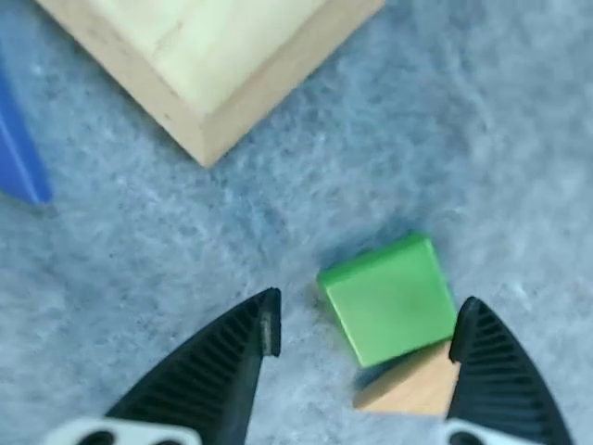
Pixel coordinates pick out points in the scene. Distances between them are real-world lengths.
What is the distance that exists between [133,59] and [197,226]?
0.049m

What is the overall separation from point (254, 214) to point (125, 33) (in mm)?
57

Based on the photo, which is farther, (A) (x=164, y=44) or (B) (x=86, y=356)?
(B) (x=86, y=356)

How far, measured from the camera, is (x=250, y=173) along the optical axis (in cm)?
12.2

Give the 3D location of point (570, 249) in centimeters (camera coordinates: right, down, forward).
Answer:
(8.3, 0.8, 13.2)

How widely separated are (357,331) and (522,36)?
0.309 feet

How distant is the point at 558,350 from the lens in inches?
5.78

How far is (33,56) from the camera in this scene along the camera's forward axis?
11.0 cm

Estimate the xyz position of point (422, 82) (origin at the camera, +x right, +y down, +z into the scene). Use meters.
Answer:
(0.031, -0.038, 0.114)

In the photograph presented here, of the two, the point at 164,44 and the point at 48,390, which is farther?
the point at 48,390

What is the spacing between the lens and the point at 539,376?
0.292 feet

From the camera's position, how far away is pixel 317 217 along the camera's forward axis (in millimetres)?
127

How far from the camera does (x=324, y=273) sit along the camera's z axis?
13.2 cm

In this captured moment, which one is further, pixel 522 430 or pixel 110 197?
pixel 110 197

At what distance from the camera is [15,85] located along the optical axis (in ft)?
0.370

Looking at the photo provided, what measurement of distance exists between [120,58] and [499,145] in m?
0.104

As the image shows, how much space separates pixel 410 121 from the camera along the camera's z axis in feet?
0.386

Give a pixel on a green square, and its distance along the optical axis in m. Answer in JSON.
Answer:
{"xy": [389, 297], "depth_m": 0.125}
